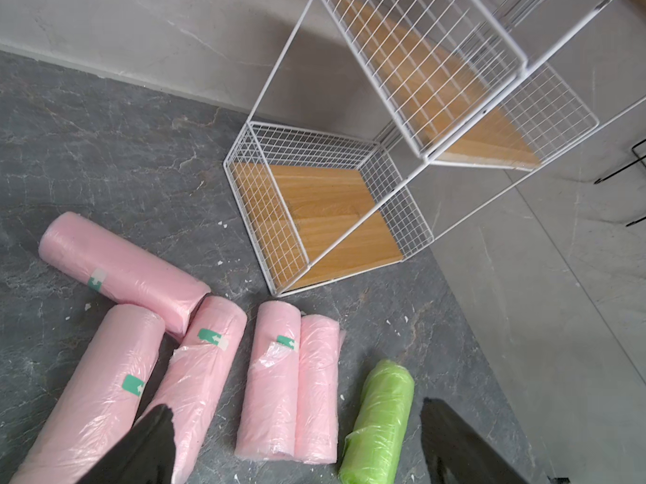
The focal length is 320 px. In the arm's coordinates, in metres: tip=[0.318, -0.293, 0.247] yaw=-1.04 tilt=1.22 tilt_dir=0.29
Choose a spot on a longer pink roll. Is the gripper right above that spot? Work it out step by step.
Longer pink roll: at (195, 379)
Going straight down, the gripper lands at: (141, 480)
Offset right in the image ≈ 0.013 m
Offset up in the image ≈ 0.061 m
Image right, in the arm's axes = (cos(yaw), sin(yaw)) = (cos(-1.04), sin(-1.04)) = (0.506, -0.862)
Image up, in the arm's axes = (-sin(yaw), cos(yaw)) = (0.862, 0.506)
Move = offset right × image right + offset up × image up = 0.013 × (0.506, -0.862) + 0.061 × (0.862, 0.506) = (0.059, 0.020) m
Target = tip + move = (0.318, -0.293) + (0.059, 0.020) = (0.377, -0.273) m
Distance to move = √(0.059² + 0.020²) = 0.062 m
Lined up (within 0.02 m)? 0.062 ≥ 0.02, so no
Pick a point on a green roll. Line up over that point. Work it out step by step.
Green roll: at (368, 470)
Going straight down, the gripper lands at: (141, 480)
Offset right in the image ≈ 0.196 m
Offset up in the image ≈ 0.012 m
Image right, in the arm's axes = (cos(yaw), sin(yaw)) = (cos(-1.04), sin(-1.04)) = (0.506, -0.862)
Image up, in the arm's axes = (-sin(yaw), cos(yaw)) = (0.862, 0.506)
Move = offset right × image right + offset up × image up = 0.196 × (0.506, -0.862) + 0.012 × (0.862, 0.506) = (0.110, -0.163) m
Target = tip + move = (0.318, -0.293) + (0.110, -0.163) = (0.428, -0.456) m
Distance to move = √(0.110² + (-0.163)²) = 0.197 m
Lined up before the move (within 0.02 m)? 0.197 ≥ 0.02, so no
